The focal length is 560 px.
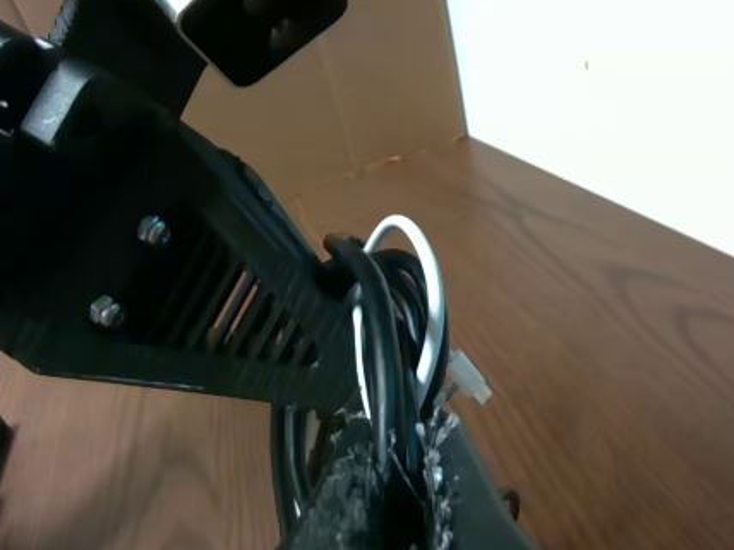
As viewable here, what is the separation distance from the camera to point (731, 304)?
482 mm

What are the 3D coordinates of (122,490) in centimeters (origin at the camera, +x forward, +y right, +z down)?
(48.4, -20.7, 18.4)

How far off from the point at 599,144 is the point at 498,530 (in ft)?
2.275

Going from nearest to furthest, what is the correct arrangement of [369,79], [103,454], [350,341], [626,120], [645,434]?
[350,341]
[645,434]
[103,454]
[626,120]
[369,79]

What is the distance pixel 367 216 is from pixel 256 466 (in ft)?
1.450

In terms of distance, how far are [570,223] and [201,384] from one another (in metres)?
0.614

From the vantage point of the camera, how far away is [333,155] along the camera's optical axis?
3.132 feet

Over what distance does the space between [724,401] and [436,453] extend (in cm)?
41.6

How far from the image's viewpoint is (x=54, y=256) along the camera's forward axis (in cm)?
12.7

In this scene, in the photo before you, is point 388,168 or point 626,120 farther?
point 388,168

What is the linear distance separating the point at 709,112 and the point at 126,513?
0.622 meters

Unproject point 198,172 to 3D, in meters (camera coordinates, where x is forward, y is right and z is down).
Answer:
(0.127, -0.038, -0.023)

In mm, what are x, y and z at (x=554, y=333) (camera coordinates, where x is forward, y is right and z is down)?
(512, 176, 54)

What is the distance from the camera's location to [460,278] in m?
0.627

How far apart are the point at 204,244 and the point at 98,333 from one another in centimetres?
3.1

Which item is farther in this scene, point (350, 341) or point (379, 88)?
point (379, 88)

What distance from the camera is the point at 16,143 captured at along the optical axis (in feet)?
0.363

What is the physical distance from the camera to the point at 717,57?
1.545 ft

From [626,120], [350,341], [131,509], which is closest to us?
[350,341]

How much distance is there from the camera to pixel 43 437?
0.574m

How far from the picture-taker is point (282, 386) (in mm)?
130

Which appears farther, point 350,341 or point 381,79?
point 381,79

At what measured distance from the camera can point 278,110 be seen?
0.894 meters
